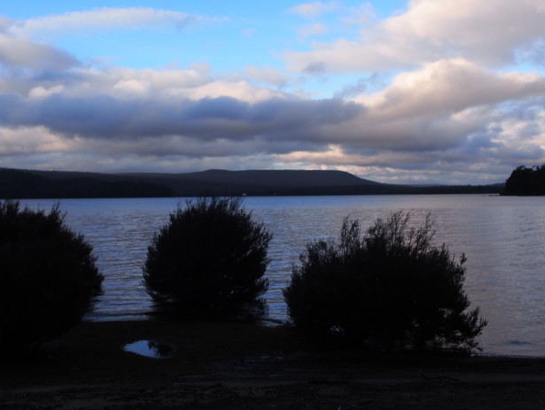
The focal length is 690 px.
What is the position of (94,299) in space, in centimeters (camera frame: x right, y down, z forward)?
(-481, 255, 1832)

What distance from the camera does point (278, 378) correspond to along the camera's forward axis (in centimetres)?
924

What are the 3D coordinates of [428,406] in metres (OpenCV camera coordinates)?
(1.60, 2.09, 7.40)

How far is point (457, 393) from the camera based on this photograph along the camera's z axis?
8.08m

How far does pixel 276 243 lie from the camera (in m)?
36.4

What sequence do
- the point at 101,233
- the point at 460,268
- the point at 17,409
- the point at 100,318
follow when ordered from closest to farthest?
the point at 17,409
the point at 460,268
the point at 100,318
the point at 101,233

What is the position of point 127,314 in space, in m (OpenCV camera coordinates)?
(-3.42, 2.56, 15.98)

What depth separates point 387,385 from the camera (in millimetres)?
8547

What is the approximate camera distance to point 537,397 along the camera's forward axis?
795cm

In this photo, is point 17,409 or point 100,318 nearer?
point 17,409

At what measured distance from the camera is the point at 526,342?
1381 cm

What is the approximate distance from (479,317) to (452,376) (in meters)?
6.63

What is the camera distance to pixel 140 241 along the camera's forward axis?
126ft

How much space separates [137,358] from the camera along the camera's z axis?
35.1 ft

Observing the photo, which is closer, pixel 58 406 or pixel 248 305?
pixel 58 406

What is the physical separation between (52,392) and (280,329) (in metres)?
6.27

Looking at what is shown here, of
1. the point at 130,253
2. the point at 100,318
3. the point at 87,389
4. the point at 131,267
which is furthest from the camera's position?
the point at 130,253

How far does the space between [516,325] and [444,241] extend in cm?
2359

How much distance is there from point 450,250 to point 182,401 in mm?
26851

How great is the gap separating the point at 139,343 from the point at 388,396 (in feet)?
17.9

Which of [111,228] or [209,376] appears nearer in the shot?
[209,376]

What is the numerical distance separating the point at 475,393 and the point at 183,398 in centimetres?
331

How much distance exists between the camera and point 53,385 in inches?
342
